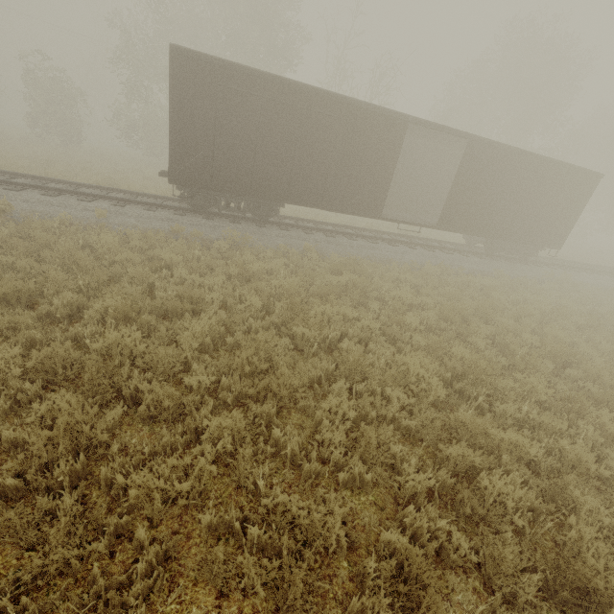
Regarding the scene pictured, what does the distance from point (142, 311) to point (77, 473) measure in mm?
3298

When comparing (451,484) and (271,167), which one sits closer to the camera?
(451,484)

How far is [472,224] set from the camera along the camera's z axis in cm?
1375

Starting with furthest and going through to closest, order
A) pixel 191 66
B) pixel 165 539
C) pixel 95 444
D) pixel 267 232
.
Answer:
pixel 267 232 → pixel 191 66 → pixel 95 444 → pixel 165 539

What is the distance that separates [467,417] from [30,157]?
23.6 m

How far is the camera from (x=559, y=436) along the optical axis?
17.0 ft

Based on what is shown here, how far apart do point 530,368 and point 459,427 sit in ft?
11.1

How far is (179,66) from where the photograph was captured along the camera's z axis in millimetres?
8781

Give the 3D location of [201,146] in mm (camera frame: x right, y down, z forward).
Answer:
(-3363, -5144, 9828)

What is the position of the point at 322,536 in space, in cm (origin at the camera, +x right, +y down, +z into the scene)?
(15, 216, 289)

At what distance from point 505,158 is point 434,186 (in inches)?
147

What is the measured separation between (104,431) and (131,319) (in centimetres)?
288

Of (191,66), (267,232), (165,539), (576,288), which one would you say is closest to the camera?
(165,539)

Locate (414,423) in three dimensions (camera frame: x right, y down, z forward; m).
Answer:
(1.64, 1.78, 4.68)

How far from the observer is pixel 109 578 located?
2457 mm

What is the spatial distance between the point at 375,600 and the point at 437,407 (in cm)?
356

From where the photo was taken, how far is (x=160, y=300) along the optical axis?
243 inches

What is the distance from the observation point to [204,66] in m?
8.91

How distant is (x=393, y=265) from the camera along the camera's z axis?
11656 mm

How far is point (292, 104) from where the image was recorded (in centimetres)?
986

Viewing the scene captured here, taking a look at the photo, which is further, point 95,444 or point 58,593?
point 95,444

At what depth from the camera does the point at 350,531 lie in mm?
3166

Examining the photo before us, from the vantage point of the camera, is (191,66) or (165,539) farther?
(191,66)
